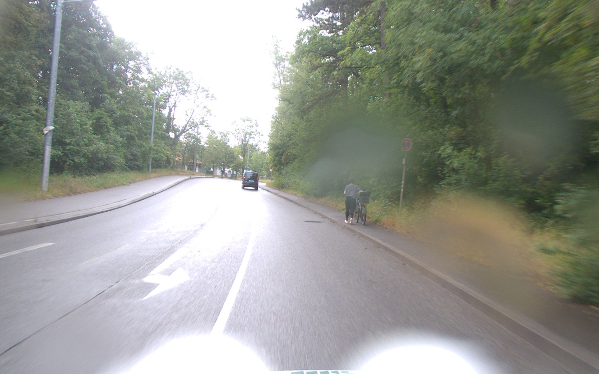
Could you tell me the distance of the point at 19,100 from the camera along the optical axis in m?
24.6

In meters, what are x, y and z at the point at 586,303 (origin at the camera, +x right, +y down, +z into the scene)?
(3.47, 1.40, 6.20)

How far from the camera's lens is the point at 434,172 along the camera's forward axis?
1812 cm

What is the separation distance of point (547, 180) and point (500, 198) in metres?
1.33

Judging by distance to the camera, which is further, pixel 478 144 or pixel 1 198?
pixel 1 198

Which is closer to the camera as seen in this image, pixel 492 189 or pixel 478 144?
pixel 492 189

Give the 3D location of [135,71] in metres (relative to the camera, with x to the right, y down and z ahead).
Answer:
(-18.67, -11.88, 55.62)

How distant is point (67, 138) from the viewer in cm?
3150

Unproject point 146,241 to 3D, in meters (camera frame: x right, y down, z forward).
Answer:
(-3.80, 1.32, 12.13)

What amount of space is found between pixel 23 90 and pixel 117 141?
1561cm

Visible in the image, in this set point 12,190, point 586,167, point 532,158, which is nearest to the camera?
point 532,158

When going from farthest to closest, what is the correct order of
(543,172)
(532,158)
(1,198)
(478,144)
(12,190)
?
(12,190) → (1,198) → (478,144) → (532,158) → (543,172)

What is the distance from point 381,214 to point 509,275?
33.7 feet

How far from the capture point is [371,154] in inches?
705

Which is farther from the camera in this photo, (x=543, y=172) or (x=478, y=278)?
(x=543, y=172)

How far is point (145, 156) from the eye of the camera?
178 feet

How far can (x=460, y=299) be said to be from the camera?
6.88 meters

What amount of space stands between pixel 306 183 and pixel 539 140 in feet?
98.7

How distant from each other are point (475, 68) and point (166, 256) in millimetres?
9435

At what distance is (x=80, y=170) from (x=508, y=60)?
2937 cm

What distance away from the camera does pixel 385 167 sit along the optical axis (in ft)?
63.2

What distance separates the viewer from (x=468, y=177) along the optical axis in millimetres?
13546

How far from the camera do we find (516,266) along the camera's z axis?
8.31m
